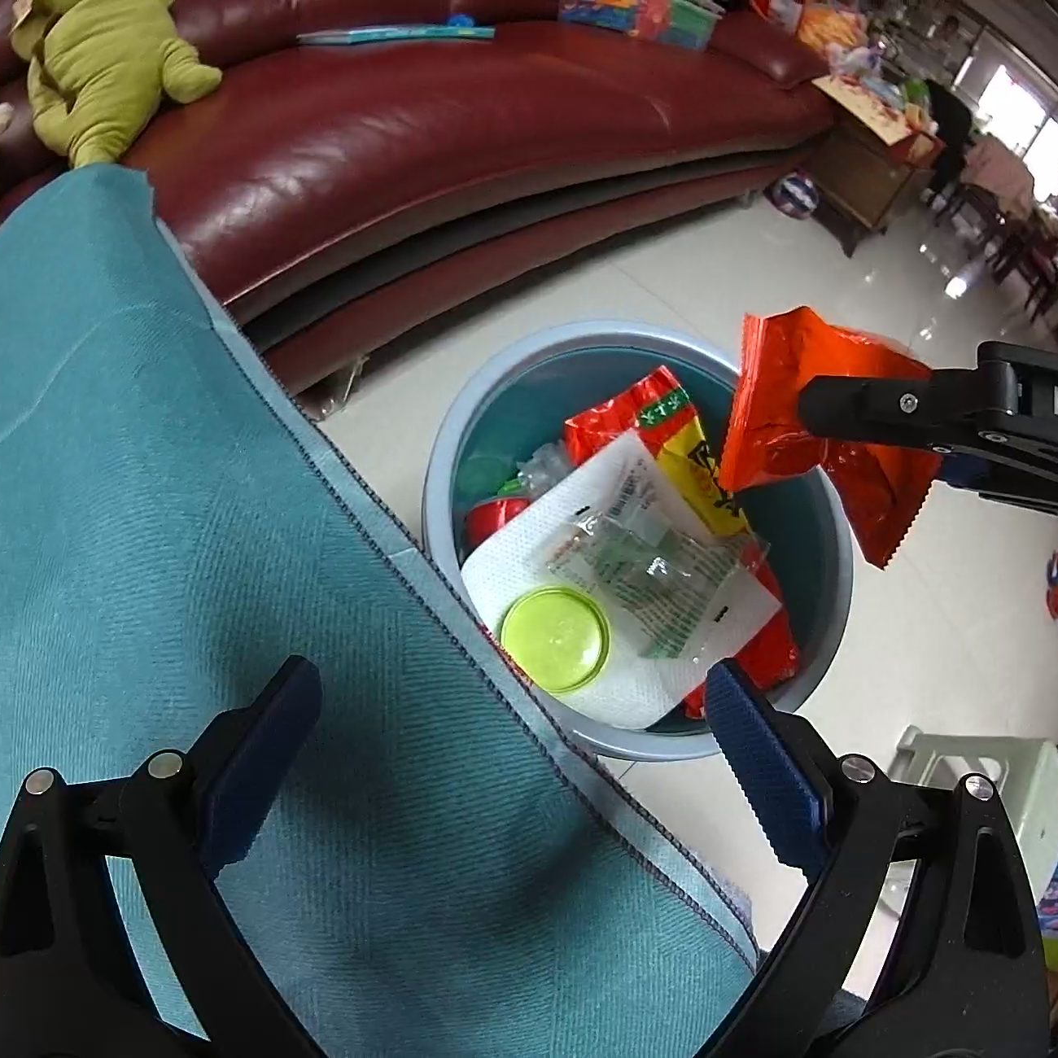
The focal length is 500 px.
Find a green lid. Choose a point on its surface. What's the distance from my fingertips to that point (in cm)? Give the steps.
Where the fingertips would meet: at (508, 660), depth ≈ 13.1 cm
Green lid: at (554, 640), depth ≈ 23.6 cm
Ahead = object depth − fingertip depth = 23.6 − 13.1 = 10.5 cm
Right of the fingertips ≈ 2.2 cm
Down from the fingertips ≈ 1.8 cm
Total distance = √(ahead² + right² + down²) = √(10.5² + 2.2² + 1.8²) = 10.9 cm
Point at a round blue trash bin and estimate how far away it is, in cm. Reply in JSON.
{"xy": [441, 456], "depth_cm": 21.8}
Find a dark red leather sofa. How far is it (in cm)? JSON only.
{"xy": [441, 138], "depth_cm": 39.5}
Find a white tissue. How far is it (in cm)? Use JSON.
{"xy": [523, 561], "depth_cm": 24.8}
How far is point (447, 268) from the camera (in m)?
0.571
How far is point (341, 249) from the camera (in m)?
0.406
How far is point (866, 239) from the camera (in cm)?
133.2
